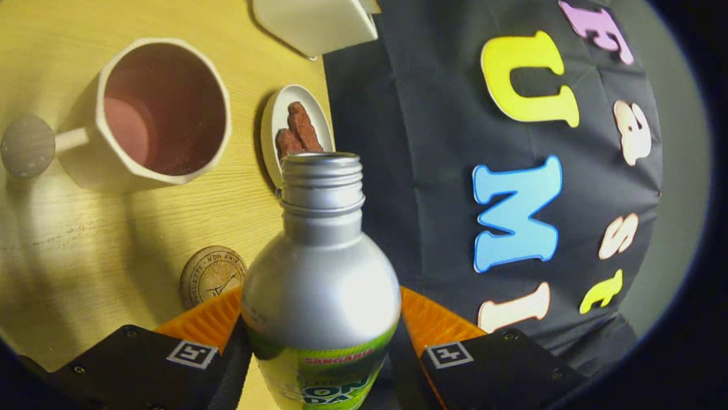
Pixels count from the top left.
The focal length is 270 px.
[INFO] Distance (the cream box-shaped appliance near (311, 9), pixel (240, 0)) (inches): 5
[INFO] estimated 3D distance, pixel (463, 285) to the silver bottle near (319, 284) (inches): 29
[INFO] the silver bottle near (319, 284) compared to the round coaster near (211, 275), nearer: silver bottle
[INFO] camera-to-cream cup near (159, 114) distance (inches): 5
